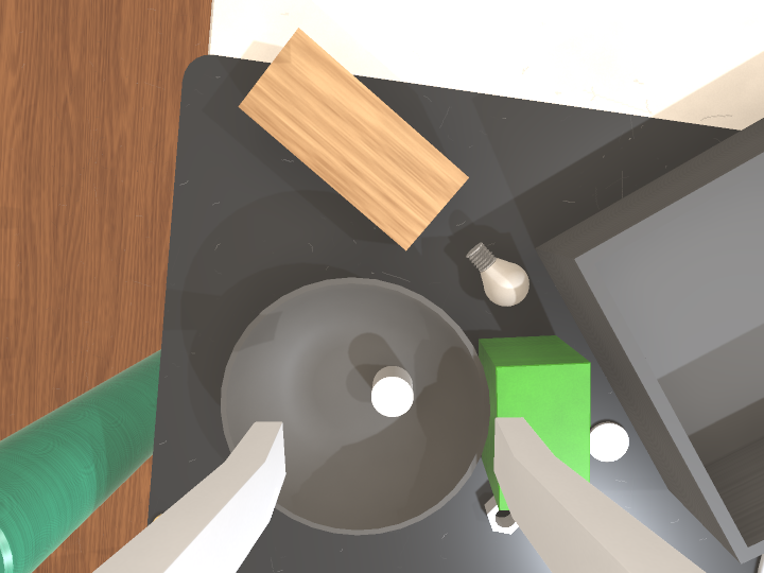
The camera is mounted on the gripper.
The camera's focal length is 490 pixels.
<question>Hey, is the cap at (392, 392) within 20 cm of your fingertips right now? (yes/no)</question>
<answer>yes</answer>
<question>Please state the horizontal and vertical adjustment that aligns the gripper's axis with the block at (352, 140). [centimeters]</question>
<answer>left 1.7 and up 10.0</answer>
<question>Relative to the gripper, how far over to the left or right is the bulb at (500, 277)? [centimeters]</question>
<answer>right 6.0</answer>
